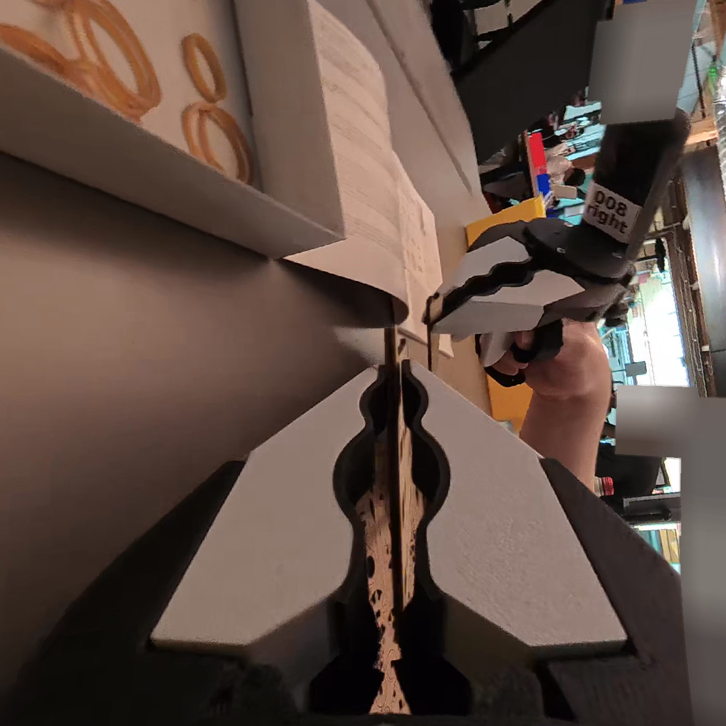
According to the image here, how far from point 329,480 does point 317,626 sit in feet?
0.09

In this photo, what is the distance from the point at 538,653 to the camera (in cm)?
5.8

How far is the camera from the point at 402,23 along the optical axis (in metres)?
0.53

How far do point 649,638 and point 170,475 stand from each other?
120 millimetres

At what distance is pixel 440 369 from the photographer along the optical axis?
0.43 m

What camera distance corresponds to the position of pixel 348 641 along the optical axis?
0.07 m

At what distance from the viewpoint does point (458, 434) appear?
0.10 metres

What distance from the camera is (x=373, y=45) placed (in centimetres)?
40.8

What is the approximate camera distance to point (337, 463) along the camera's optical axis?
94 millimetres

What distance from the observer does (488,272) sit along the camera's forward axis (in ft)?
0.94

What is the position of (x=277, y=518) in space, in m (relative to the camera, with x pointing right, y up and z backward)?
(-0.014, -0.026, -0.082)

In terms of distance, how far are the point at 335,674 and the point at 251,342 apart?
0.437 ft

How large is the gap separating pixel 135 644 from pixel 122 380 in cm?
8.1

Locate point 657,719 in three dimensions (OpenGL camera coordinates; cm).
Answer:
(3.4, -4.1, -5.0)

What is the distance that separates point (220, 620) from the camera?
0.07 metres

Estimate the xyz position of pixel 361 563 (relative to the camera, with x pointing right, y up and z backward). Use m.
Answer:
(0.000, -0.031, -0.073)
